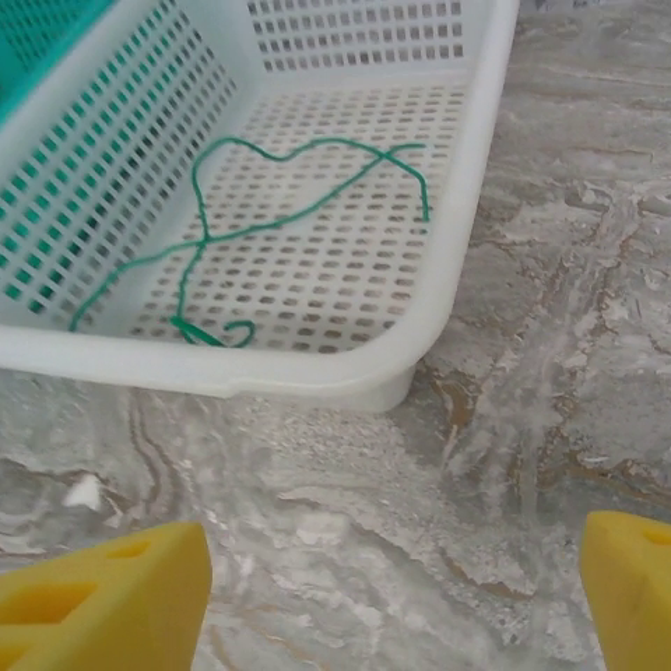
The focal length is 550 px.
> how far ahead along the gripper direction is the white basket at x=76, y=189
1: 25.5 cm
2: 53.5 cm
1: 25.5 cm
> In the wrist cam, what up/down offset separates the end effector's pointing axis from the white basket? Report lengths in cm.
up by 1.4 cm
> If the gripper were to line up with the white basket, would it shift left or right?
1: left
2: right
1: left
